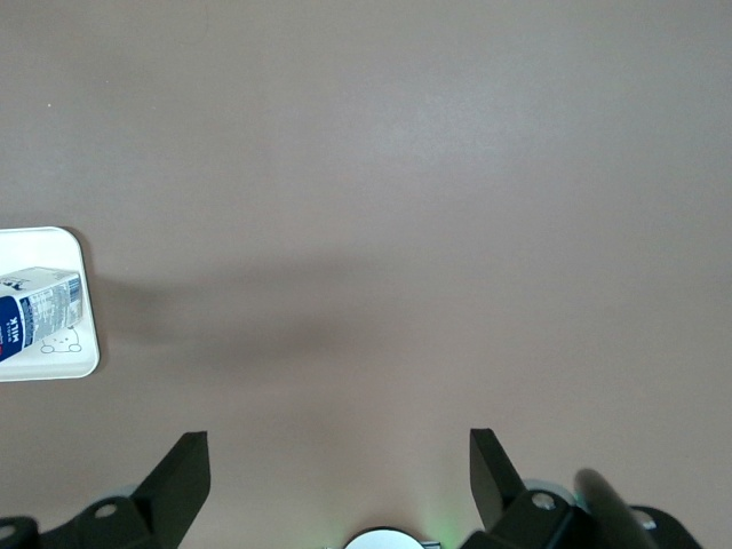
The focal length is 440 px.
(1) Give the depth of pixel (288,374) relative to the camera. I need it in cm.
Solution: 64.4
(2) Is it the case that pixel (443,33) is closer to the camera than pixel (482,463)?
Solution: No
(3) Give me the depth of pixel (93,435). I need it in cm.
Solution: 66.7
